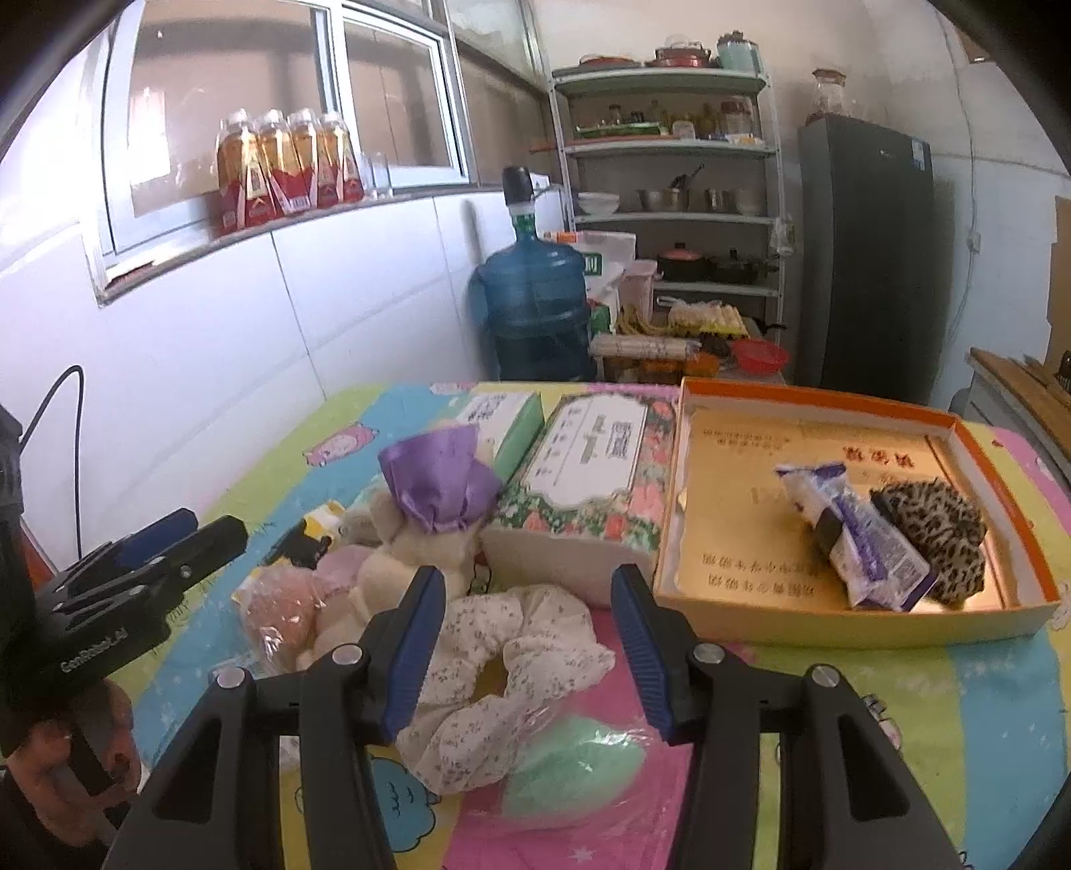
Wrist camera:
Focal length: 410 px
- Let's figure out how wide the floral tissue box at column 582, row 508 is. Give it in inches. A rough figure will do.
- 3in.
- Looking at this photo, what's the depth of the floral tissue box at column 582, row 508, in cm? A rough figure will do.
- 19cm.
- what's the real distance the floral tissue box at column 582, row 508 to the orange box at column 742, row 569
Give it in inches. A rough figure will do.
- 4in.
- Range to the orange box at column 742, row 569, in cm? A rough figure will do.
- 20cm.
